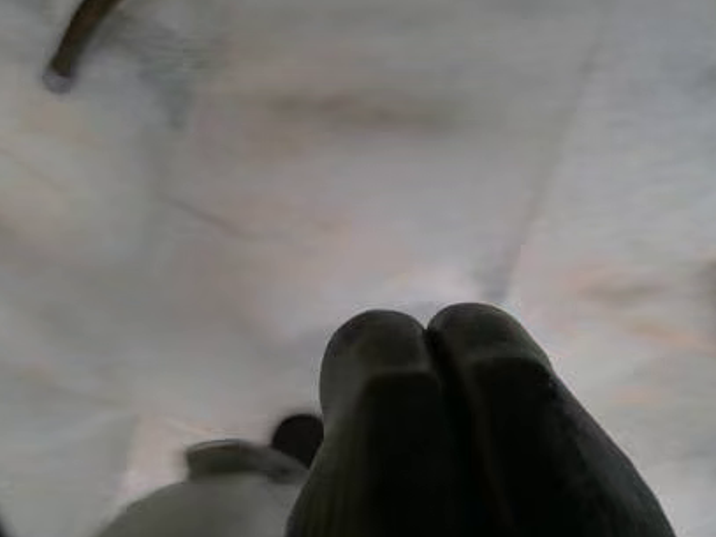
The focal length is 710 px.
Depth of the spot at pixel 646,388 from the viewer in cm? Reply in plain English.
Approximately 62.5 cm.
Which is closer: the spot at pixel 366,106, the spot at pixel 507,324? Reply in plain English.
The spot at pixel 507,324 is closest.
Depth of the spot at pixel 350,129 from the viewer in cm? Reply in plain English.
It's about 65.2 cm away.
How far away from the viewer does the spot at pixel 152,337 sit in cm? Reply in plain English.
Maybe 63.3 cm.
Where along the depth axis is the spot at pixel 220,43, counting from the camera in cm? Reply in plain English.
It's roughly 64.8 cm from the lens.
From this vantage point, how far off is the spot at pixel 613,39 in cm? Reply in plain English.
About 65.1 cm from the camera.
